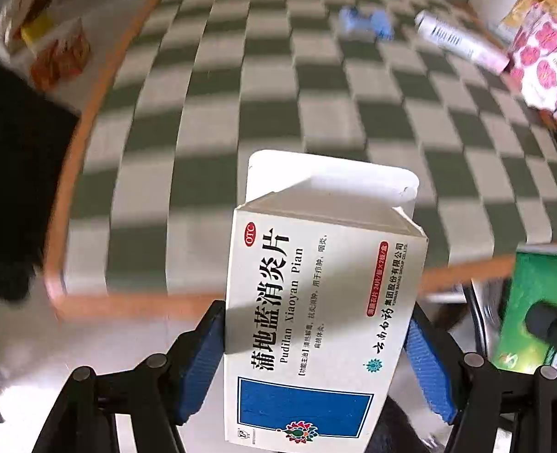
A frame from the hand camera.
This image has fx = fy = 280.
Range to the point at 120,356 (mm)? 893 millimetres
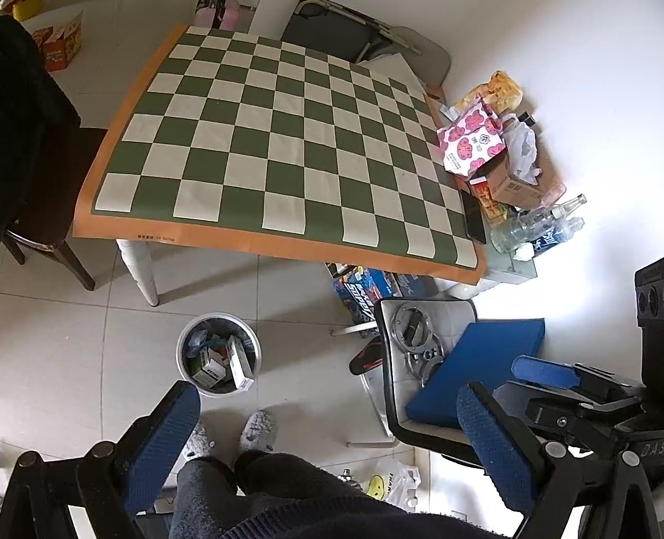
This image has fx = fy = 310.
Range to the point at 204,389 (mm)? 791 millimetres
